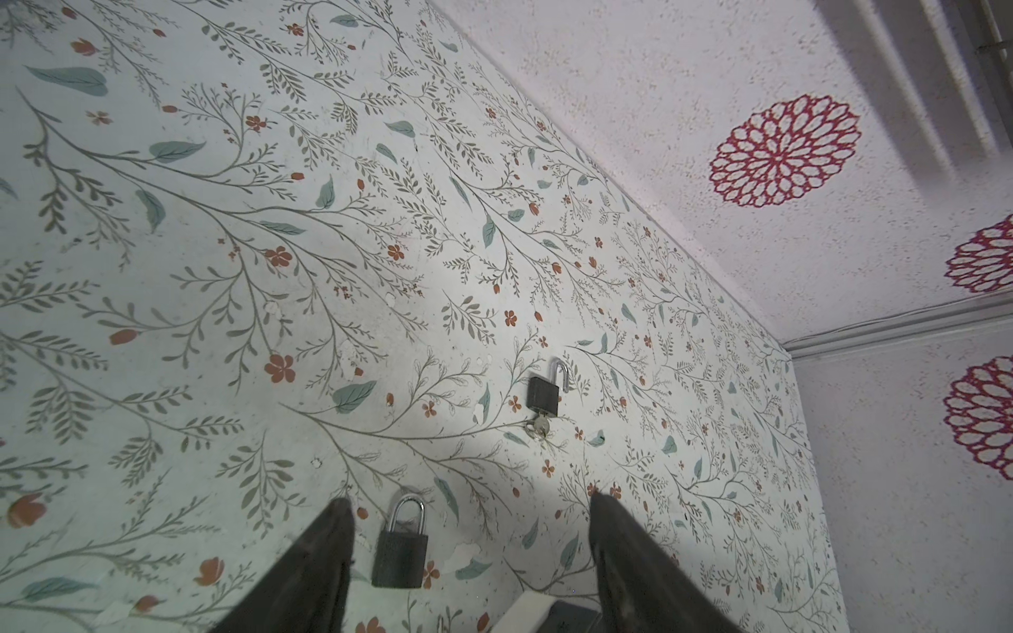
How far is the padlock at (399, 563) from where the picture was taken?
The padlock at (399, 563) sits about 226 millimeters away.
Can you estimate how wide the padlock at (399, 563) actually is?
32 millimeters wide.
